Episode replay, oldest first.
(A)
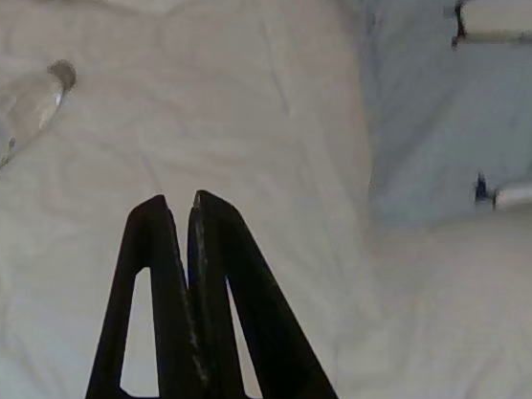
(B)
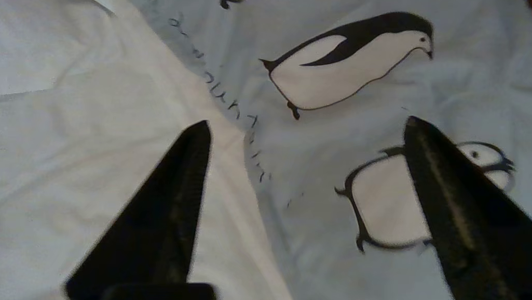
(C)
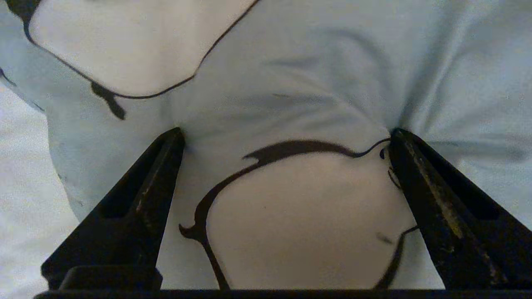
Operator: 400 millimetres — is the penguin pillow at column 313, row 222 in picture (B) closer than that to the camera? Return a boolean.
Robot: true
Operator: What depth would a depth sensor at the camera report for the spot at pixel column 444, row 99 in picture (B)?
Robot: around 232 millimetres
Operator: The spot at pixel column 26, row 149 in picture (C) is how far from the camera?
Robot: around 273 millimetres
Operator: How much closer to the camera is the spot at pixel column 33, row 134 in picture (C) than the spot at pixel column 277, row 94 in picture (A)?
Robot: 461 millimetres
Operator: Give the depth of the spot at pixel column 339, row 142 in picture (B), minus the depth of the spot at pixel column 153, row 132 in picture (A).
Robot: -410 millimetres
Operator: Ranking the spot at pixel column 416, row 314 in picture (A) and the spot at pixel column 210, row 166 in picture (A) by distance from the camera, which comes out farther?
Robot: the spot at pixel column 210, row 166 in picture (A)
